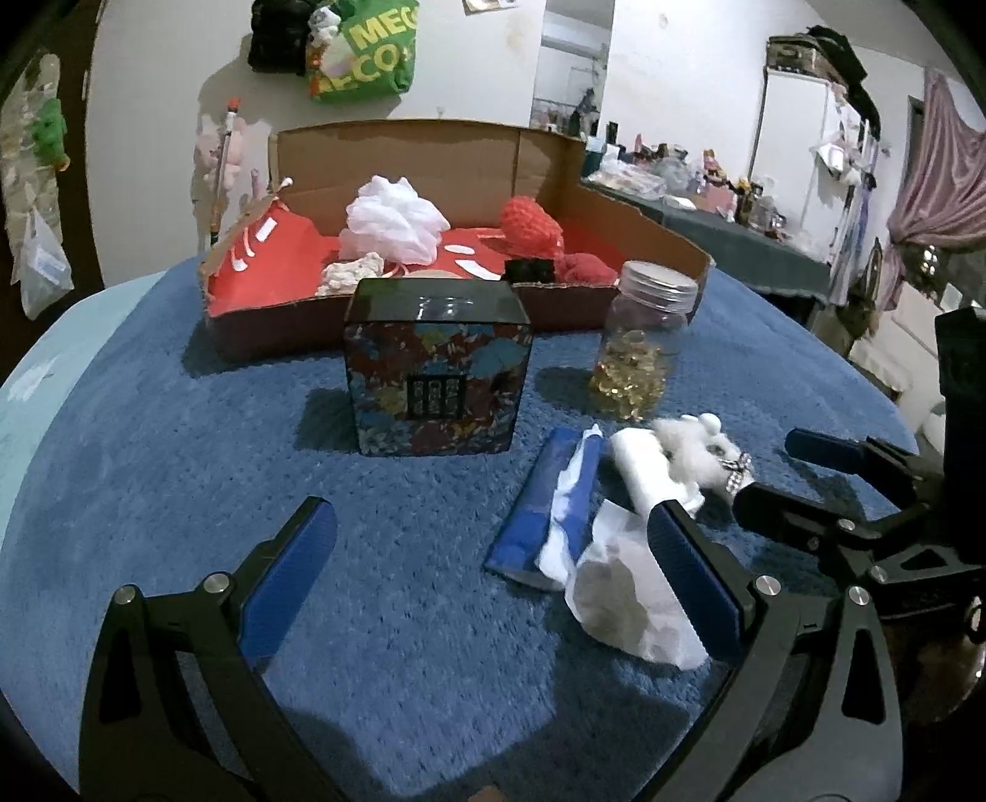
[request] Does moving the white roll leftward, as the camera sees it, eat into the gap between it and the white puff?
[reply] Yes
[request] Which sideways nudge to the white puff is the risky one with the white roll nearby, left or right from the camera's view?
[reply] Right
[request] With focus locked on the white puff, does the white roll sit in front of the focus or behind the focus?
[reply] In front of the focus
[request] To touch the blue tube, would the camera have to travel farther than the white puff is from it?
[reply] No
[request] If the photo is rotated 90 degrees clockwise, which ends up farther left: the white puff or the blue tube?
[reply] The blue tube
